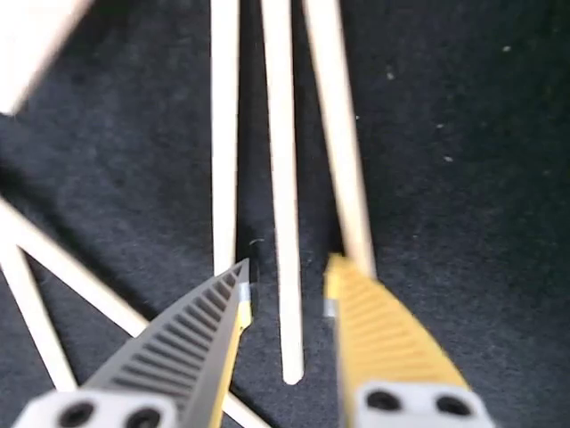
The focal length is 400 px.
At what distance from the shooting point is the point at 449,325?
0.433ft

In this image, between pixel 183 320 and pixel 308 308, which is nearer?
pixel 183 320

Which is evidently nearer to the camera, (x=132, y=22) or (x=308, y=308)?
(x=132, y=22)

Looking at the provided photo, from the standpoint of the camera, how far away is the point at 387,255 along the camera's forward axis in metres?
0.12

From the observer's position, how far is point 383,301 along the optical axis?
0.10 m

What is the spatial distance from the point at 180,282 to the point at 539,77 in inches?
4.39

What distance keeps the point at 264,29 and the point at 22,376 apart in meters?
0.14

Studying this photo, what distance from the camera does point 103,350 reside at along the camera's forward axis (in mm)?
137

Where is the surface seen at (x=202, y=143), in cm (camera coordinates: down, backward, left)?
(-1.7, -10.6, 1.9)

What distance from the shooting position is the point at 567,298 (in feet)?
0.42

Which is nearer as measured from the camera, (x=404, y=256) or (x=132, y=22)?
(x=132, y=22)

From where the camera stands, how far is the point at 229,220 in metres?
0.11

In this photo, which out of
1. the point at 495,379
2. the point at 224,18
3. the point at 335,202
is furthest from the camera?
the point at 495,379

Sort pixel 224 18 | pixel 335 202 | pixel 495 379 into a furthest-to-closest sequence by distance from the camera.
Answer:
pixel 495 379
pixel 335 202
pixel 224 18

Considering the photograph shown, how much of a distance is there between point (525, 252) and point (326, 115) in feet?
0.24

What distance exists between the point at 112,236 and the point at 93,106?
0.04m

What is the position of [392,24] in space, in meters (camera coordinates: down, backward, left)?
(-0.043, -0.094, -0.027)

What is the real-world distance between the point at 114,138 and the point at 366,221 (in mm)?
72

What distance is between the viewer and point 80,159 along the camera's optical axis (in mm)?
108

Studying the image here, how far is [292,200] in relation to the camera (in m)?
0.11

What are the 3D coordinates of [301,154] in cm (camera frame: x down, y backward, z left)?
(-1.4, -10.7, -0.7)

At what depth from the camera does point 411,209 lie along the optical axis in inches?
4.49

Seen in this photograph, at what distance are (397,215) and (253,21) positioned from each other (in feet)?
0.21
